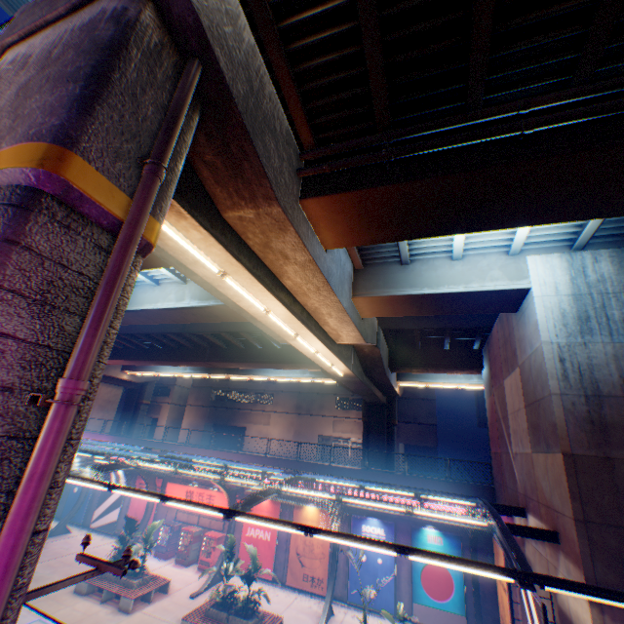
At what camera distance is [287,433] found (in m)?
44.1

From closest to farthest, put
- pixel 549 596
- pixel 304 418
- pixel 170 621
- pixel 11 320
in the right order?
pixel 11 320 → pixel 549 596 → pixel 170 621 → pixel 304 418

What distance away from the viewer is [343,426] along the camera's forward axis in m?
42.1

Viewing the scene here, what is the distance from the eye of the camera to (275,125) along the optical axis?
6.34 metres

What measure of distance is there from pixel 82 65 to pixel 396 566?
77.9ft

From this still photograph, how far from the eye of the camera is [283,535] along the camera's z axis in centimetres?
2045

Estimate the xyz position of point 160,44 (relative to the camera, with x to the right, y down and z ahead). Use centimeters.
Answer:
(-207, -365, 426)

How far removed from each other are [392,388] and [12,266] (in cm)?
2501

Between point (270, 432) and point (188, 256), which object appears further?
point (270, 432)

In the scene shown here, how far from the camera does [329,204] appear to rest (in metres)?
7.41

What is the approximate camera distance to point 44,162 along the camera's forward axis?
3.01 m

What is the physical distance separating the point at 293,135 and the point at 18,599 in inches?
343

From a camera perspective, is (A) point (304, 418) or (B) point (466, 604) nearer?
(B) point (466, 604)

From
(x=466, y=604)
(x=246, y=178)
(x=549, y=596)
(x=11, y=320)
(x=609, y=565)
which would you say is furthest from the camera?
(x=466, y=604)

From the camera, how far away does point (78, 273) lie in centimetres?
326

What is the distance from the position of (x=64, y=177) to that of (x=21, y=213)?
51cm

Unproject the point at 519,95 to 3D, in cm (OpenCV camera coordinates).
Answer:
(417, -437, 629)

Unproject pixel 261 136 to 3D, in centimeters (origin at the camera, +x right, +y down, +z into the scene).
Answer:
(-93, -324, 577)

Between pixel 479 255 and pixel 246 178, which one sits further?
pixel 479 255

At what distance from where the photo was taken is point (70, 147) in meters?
3.15

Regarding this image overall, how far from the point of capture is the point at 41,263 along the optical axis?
295cm

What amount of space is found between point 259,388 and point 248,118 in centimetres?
4597

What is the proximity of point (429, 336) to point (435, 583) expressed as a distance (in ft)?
44.4
